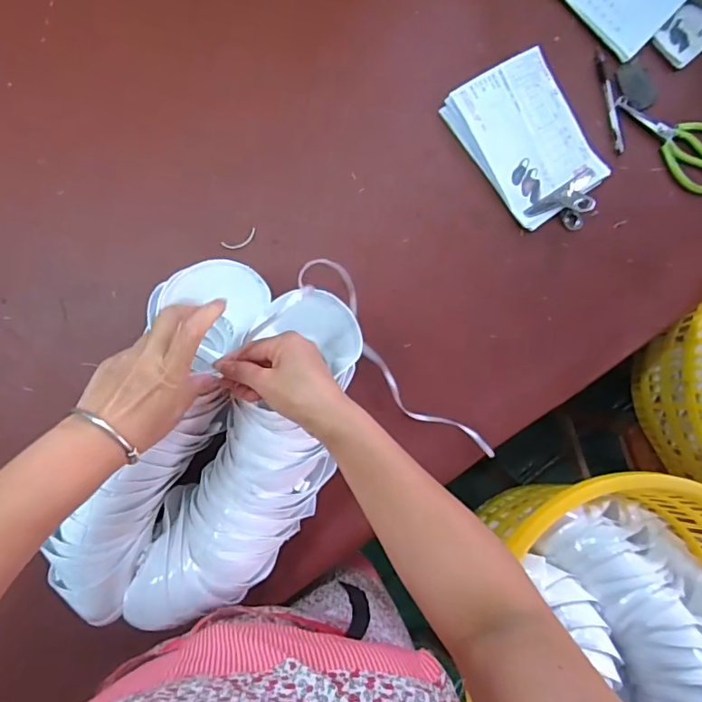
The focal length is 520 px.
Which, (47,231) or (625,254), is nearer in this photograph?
(47,231)

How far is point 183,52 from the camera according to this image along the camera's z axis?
687 millimetres

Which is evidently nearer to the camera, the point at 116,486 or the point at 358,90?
the point at 116,486

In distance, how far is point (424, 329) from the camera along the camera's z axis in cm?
69.3

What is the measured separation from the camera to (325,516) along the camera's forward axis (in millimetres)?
639

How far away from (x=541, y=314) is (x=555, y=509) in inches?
10.20

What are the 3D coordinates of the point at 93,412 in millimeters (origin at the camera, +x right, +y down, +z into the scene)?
(-207, 49, 421)

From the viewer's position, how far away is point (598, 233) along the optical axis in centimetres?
73.7

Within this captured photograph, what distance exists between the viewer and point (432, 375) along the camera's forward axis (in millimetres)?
679

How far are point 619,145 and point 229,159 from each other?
0.552 meters

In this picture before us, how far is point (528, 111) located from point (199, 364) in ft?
1.837

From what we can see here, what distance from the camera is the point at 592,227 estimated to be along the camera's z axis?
2.419 feet

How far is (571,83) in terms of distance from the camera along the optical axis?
0.757 m

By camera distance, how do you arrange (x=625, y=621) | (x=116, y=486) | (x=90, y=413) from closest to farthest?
(x=90, y=413) < (x=116, y=486) < (x=625, y=621)

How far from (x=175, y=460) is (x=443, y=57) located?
2.103 ft

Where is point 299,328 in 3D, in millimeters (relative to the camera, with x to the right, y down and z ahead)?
(-55, -24, 560)

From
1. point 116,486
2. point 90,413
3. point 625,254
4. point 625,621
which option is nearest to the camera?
point 90,413

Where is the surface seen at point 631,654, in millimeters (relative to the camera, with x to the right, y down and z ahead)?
(348, 376, 648)

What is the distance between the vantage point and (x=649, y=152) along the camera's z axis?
2.516ft

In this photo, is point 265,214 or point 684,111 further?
point 684,111

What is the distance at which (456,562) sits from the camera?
0.396 m

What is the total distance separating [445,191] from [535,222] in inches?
5.23

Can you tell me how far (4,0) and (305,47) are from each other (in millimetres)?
367
